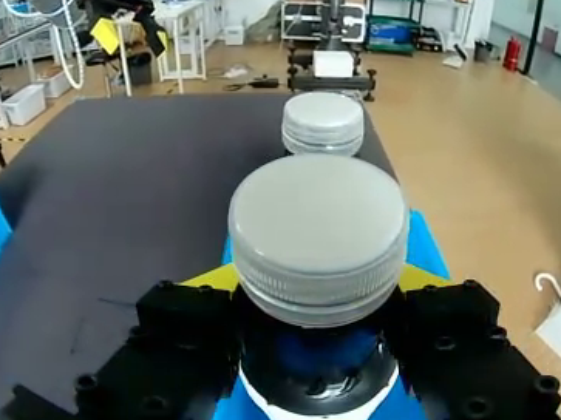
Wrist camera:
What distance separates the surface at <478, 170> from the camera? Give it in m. I'd estimate 1.658 meters.
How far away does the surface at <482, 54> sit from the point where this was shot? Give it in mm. The camera is 3148 millimeters from the surface at <482, 54>.
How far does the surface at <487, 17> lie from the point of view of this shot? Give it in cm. Estimated at 333.4 centimeters.
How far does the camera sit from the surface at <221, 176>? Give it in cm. Close to 44.9 centimeters.
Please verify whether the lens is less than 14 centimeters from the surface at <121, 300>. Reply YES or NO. NO.
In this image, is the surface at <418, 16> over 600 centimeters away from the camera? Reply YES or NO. NO.
